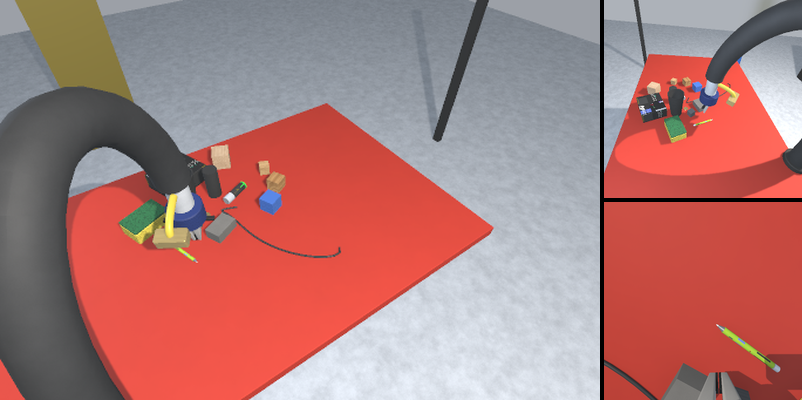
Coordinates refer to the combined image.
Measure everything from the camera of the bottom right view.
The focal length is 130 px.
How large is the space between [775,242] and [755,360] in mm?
136

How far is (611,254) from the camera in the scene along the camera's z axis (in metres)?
0.151

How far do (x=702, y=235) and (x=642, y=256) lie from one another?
0.070m

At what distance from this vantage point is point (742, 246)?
5.24 inches

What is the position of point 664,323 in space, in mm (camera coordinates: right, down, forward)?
(-46, 27, 159)

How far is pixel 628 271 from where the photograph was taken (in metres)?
0.153

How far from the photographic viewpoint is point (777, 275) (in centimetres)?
13.4

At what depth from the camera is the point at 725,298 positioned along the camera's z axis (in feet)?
0.476

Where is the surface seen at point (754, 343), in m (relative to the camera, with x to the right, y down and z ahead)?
(0.061, 0.051, 0.151)

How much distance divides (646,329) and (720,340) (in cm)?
9.0

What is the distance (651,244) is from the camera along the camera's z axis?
0.144m

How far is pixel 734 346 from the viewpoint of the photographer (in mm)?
154

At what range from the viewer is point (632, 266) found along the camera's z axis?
0.151m
